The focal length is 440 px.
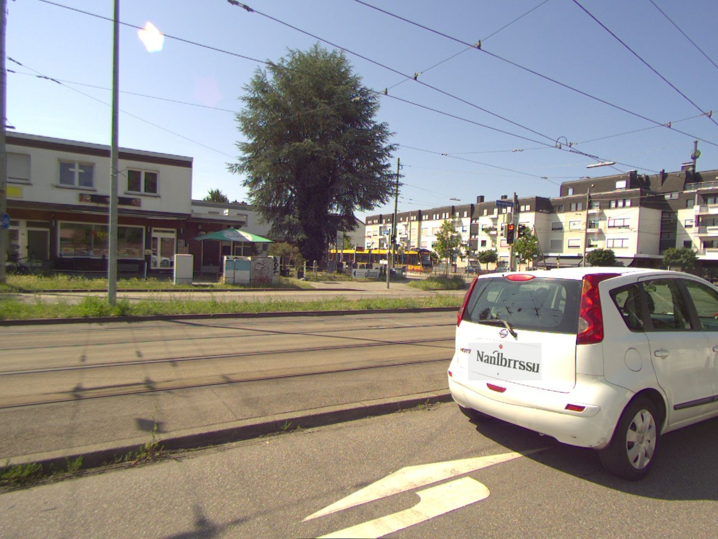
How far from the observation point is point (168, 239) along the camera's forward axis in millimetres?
32228

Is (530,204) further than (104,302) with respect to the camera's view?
Yes

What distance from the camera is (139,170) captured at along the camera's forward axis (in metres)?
25.0

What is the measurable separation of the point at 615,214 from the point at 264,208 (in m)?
53.5

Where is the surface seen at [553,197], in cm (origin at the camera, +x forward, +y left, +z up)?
(7334, -3169, 1132)

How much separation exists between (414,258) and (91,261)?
1751 inches

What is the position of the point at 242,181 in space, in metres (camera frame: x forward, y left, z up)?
(38.27, 10.21, 7.39)

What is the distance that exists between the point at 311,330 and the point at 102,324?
4153mm

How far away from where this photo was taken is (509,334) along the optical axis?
11.9 ft

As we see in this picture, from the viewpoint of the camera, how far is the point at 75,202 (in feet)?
76.5

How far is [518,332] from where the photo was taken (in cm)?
358

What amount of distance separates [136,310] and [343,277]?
19.8 m

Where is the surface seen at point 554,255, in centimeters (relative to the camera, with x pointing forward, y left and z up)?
(6113, -2663, 181)

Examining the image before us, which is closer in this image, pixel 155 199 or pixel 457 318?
pixel 457 318

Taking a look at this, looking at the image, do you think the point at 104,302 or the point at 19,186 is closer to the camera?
the point at 104,302

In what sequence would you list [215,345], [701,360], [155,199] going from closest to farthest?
[701,360]
[215,345]
[155,199]

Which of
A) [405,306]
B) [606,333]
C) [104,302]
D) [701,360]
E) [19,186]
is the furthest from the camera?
[19,186]

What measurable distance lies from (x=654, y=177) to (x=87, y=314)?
77197 mm

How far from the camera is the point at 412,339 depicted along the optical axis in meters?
8.63

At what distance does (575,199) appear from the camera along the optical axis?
69672 millimetres

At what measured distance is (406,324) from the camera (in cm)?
1038

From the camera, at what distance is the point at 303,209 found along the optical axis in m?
37.8

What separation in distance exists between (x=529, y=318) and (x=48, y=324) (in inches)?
345
